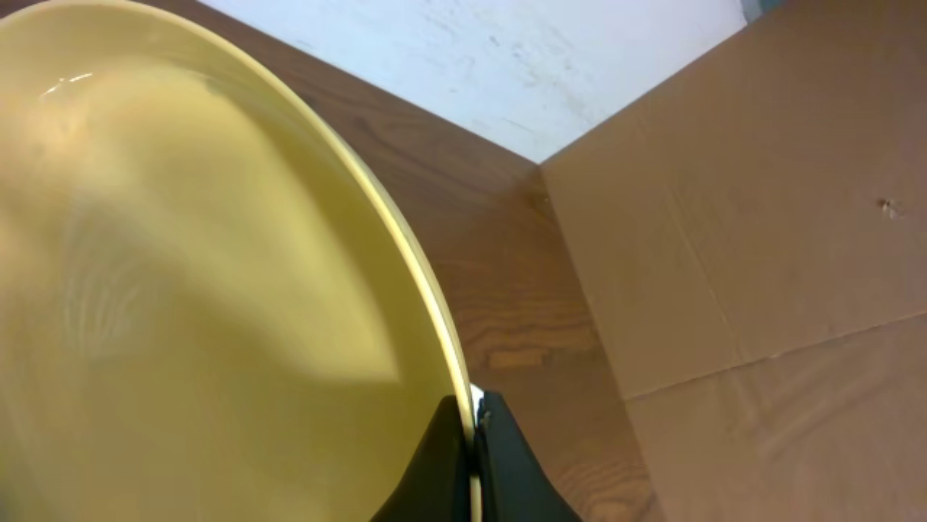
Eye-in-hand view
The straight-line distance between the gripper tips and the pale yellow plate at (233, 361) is 0.062 m.
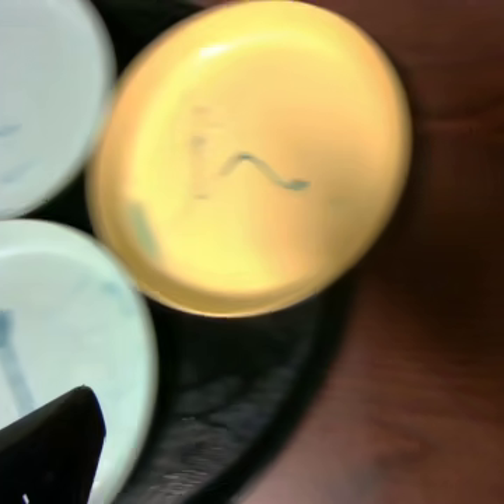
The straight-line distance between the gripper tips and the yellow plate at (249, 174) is 0.185 m.
